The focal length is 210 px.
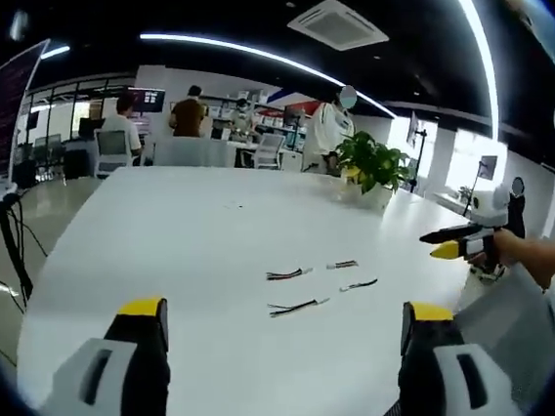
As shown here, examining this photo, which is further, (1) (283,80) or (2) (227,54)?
(1) (283,80)

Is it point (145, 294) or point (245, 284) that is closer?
point (145, 294)

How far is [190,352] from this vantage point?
17.4 cm

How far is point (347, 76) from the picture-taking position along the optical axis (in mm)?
4005

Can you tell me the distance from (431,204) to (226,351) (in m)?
1.733

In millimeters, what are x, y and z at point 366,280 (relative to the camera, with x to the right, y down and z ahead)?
(171, 141, 354)

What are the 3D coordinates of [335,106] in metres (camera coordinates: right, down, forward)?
(0.500, -0.889, 1.604)

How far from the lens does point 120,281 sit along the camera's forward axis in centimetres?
23.5

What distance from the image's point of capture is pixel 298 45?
3.042m

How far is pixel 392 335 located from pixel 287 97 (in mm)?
6725

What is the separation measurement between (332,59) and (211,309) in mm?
4602

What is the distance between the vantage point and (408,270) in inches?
15.70

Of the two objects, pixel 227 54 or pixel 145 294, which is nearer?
pixel 145 294

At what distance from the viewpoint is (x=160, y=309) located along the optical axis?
0.279 ft

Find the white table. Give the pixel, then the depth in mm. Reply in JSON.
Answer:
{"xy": [174, 228], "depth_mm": 423}

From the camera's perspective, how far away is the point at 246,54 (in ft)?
12.832

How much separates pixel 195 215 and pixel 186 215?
2.7 cm

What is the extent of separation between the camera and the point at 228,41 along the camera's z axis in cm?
299.7
